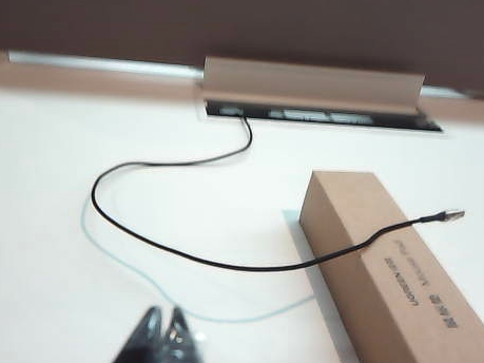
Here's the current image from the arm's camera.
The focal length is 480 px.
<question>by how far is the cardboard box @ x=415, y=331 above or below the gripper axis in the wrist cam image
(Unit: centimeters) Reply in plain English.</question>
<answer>Target offset 18.8 centimeters down.</answer>
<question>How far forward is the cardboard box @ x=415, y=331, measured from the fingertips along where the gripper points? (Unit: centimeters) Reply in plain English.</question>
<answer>The cardboard box @ x=415, y=331: 15.0 centimeters.</answer>
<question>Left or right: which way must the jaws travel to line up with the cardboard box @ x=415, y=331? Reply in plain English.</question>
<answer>From what I can see, right.</answer>
